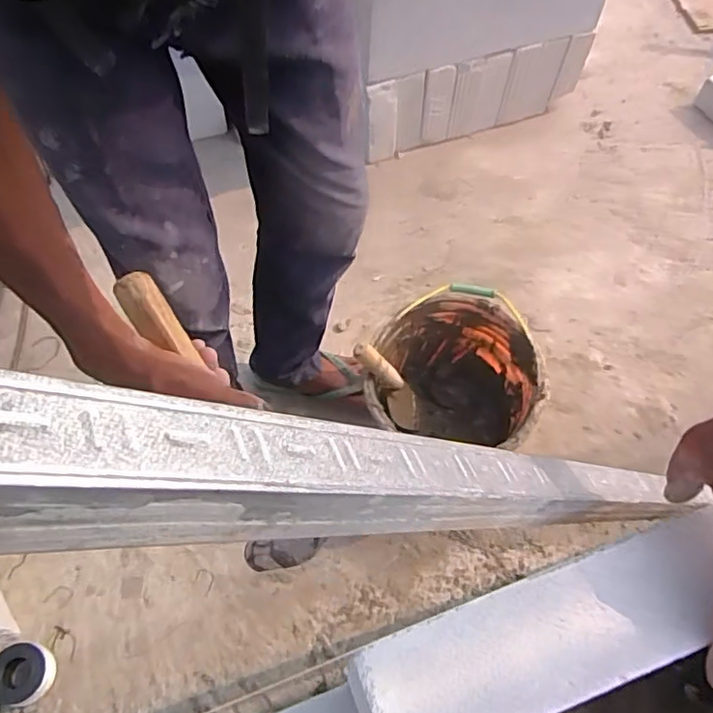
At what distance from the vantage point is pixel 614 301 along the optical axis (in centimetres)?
130.6

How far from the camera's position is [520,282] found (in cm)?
132.3

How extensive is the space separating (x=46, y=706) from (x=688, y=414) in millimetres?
1200

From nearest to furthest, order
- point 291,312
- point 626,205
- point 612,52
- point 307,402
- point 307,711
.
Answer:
point 307,711 < point 291,312 < point 307,402 < point 626,205 < point 612,52

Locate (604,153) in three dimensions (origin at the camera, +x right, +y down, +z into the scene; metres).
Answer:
(0.622, -0.501, 1.573)

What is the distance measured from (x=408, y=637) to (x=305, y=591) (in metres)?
0.633

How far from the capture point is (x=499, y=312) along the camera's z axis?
100.9 centimetres

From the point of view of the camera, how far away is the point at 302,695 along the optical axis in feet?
2.905

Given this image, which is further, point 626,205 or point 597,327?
point 626,205

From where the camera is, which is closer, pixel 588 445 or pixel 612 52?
pixel 588 445

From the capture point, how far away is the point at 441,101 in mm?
1450

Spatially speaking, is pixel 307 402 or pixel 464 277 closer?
pixel 307 402

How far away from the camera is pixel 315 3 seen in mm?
572

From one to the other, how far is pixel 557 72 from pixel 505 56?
0.638 feet

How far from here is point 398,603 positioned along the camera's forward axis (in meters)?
0.959

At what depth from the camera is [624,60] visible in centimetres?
181.4

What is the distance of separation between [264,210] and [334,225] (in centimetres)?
10.1

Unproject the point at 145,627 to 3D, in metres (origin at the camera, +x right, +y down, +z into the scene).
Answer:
(-0.343, 0.444, 0.915)

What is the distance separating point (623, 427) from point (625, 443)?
0.035m

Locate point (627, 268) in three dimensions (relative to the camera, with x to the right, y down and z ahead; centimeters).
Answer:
(60.0, -18.7, 136.4)

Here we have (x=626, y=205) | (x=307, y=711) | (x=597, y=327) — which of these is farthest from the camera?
(x=626, y=205)

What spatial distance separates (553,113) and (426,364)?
88.9 cm

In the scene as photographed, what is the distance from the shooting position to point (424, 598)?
96.0 centimetres
